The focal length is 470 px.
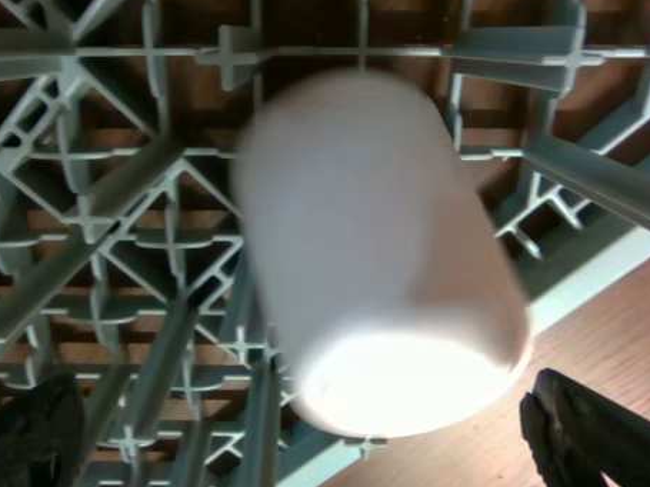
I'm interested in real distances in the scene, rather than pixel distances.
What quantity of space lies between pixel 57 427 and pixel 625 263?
0.212m

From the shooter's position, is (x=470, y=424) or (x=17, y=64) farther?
(x=470, y=424)

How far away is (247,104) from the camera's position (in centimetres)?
18.5

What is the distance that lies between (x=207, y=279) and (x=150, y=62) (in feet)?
0.307

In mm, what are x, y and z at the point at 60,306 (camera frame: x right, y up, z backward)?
(-124, -29, -209)

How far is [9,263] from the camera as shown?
193 mm

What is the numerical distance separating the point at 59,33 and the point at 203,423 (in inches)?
7.56

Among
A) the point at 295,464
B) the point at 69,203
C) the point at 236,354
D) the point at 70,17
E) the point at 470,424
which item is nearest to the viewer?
the point at 70,17

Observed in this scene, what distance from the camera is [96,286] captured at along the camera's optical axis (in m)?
0.204

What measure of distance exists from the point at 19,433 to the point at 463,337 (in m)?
0.089

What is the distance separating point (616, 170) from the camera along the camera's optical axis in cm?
14.5

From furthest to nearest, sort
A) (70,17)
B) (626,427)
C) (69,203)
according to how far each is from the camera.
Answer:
(69,203), (70,17), (626,427)

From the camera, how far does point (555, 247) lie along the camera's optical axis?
8.42 inches

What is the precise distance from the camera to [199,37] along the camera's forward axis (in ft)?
0.576

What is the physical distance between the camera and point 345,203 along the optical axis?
0.118 metres

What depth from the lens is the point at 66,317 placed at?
0.721ft

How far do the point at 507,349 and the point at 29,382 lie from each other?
0.218 metres

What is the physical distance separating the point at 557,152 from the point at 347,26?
92 mm

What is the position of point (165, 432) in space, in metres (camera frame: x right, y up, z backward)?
(-0.085, -0.100, -0.241)

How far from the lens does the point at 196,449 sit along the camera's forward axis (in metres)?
0.232

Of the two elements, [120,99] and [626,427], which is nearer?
[626,427]

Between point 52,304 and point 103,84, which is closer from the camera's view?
point 103,84

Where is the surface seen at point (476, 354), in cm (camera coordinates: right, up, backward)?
(3.5, -2.6, -11.0)
